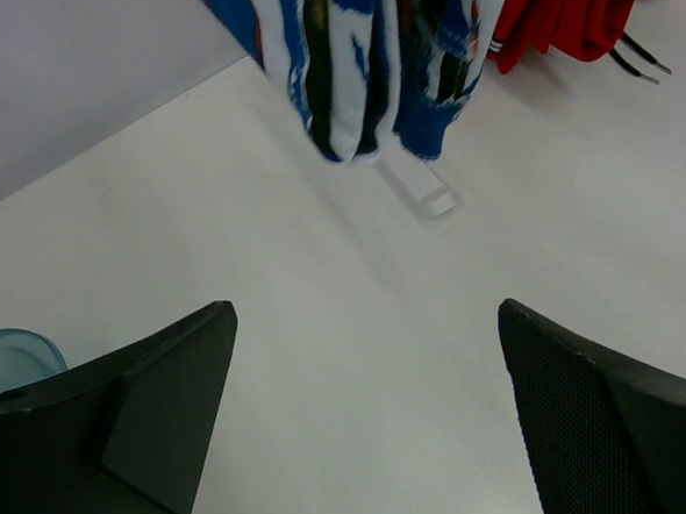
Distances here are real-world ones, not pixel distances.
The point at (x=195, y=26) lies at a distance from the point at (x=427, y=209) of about 38.0 cm.
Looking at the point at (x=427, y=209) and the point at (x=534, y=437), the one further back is the point at (x=427, y=209).
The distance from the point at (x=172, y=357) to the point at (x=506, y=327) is 9.7 cm.
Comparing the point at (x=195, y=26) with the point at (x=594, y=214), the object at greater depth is the point at (x=195, y=26).
